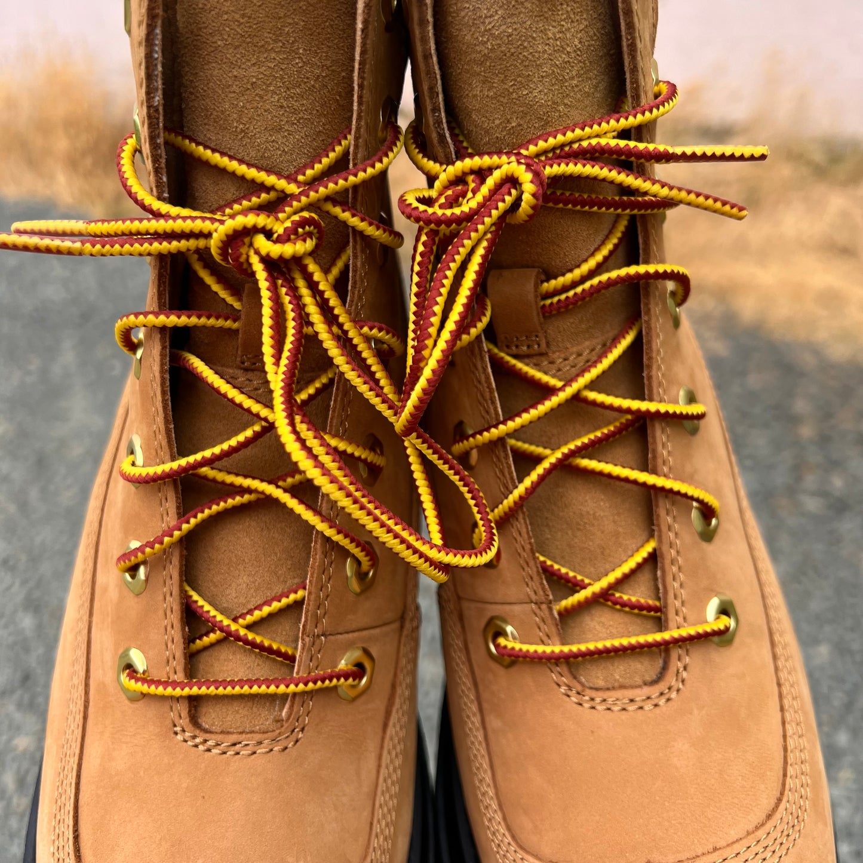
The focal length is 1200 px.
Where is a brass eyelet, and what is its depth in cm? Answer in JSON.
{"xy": [137, 573], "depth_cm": 32.2}
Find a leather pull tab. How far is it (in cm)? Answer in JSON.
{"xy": [517, 310], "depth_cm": 32.4}
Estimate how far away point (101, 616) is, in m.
0.332
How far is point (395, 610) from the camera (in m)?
0.345
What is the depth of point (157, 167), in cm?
30.2
